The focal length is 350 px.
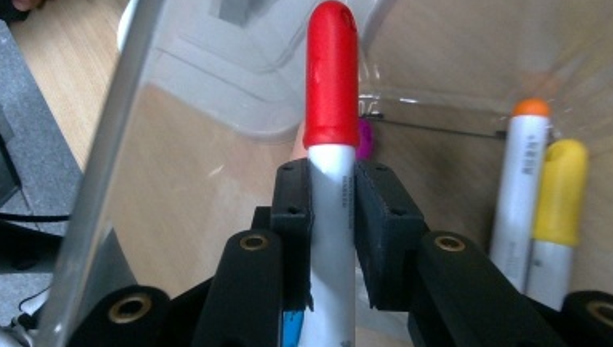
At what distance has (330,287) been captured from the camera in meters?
0.09

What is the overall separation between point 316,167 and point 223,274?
0.05 metres

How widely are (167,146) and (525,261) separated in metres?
0.21

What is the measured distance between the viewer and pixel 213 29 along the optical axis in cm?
22.8

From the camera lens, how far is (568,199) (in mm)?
154

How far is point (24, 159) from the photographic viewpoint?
1127mm

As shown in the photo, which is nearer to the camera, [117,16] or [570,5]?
[570,5]

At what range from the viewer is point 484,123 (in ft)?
0.60

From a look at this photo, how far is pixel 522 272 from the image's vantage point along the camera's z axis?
0.15m

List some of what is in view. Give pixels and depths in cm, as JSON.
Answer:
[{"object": "orange-capped marker", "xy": [524, 181], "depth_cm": 15.7}, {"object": "yellow-capped marker", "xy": [556, 200], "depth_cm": 15.4}, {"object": "red-capped marker", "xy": [330, 135], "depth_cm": 9.8}]

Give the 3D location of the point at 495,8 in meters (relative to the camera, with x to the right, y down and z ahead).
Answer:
(0.103, -0.090, 0.191)

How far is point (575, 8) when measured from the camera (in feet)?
0.59

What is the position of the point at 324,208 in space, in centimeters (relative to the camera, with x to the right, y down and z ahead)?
(0.5, 1.0, 9.6)

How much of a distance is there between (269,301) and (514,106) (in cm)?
17.7

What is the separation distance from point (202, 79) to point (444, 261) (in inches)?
7.97

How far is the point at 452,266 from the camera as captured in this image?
0.07 meters

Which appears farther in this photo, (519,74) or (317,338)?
(519,74)

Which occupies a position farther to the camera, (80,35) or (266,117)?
(80,35)
